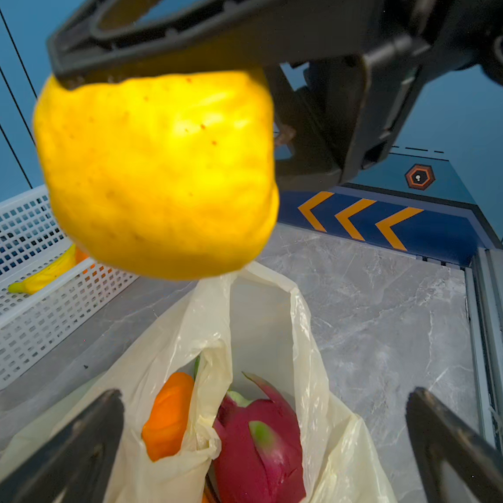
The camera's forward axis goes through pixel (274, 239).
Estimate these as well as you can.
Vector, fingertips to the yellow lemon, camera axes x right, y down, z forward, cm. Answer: -2.4, -7.0, -2.6
